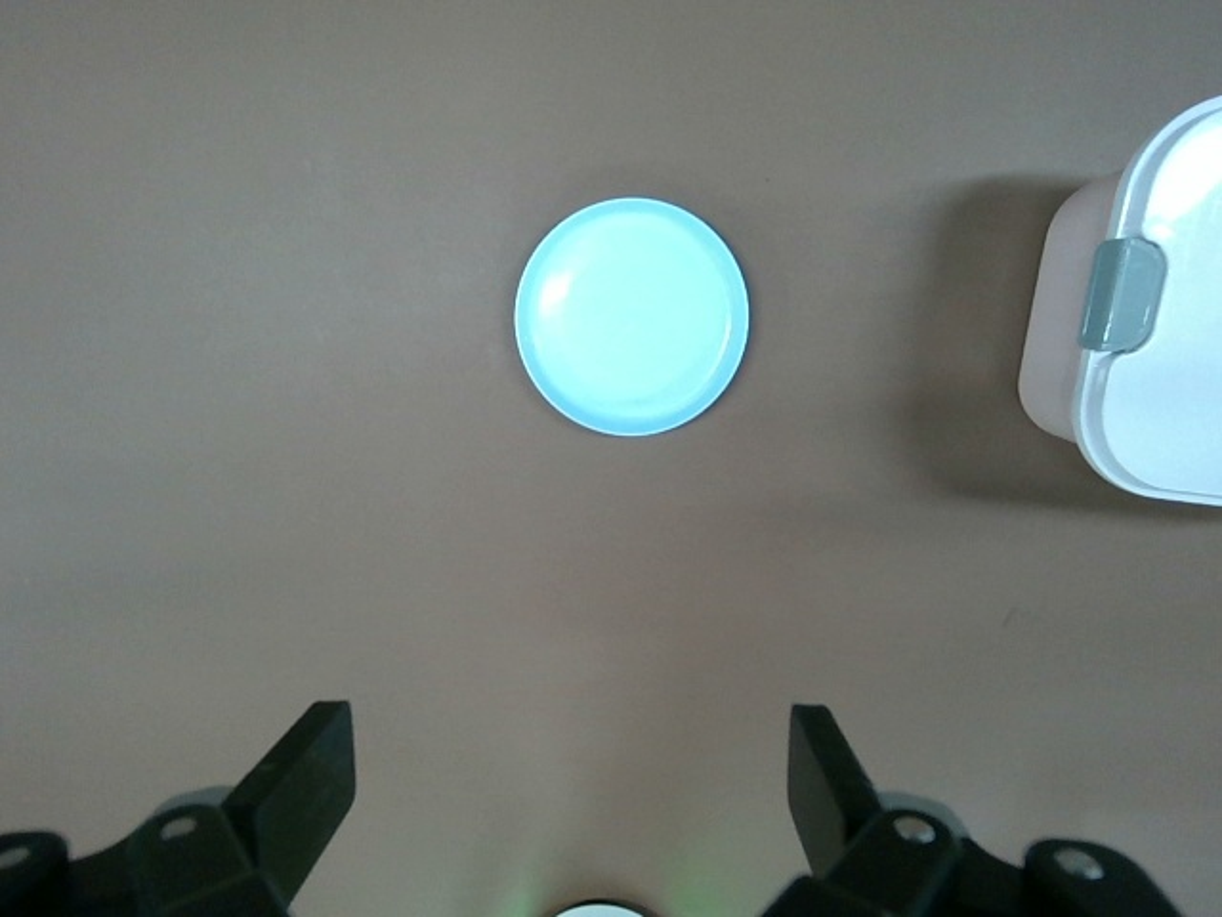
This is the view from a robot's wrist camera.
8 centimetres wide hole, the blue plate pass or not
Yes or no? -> no
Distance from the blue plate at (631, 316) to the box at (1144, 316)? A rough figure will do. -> The vector from the box to the blue plate has a length of 34 centimetres.
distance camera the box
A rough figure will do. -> The box is at a depth of 44 centimetres.
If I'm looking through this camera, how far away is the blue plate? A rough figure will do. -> Judging by eye, the blue plate is 60 centimetres from the camera.
